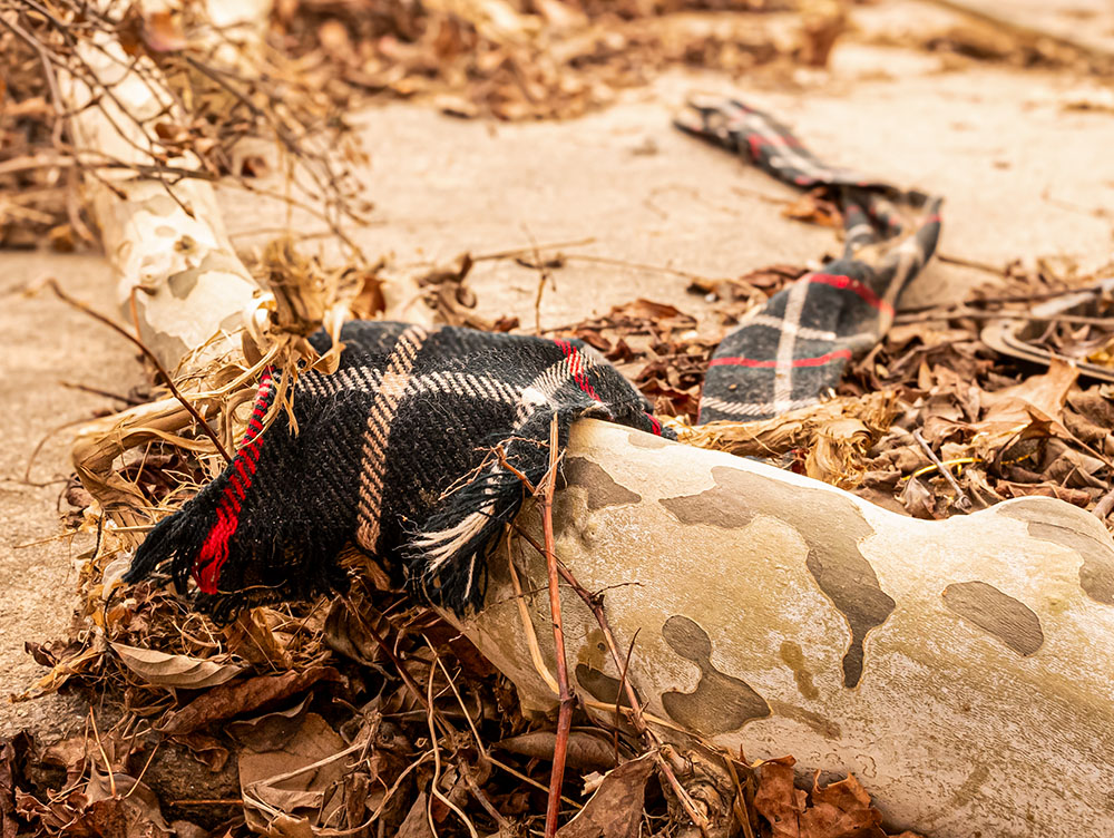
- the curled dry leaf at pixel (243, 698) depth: 1.07 m.
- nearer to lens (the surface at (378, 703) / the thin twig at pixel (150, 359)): The thin twig at pixel (150, 359).
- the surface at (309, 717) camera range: 1.08 m.
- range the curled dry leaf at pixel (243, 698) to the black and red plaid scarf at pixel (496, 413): 0.29 m.
